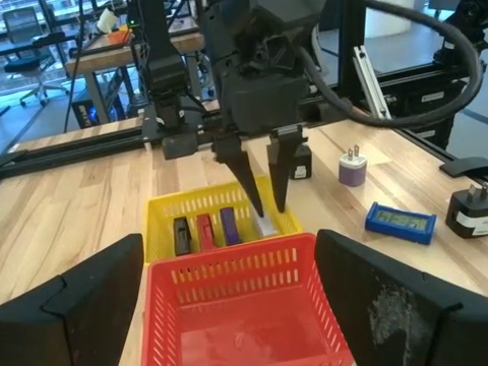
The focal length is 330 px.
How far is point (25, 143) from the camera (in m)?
0.77
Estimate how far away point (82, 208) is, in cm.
51.2
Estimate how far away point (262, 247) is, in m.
0.30
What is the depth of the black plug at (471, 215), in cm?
33.7
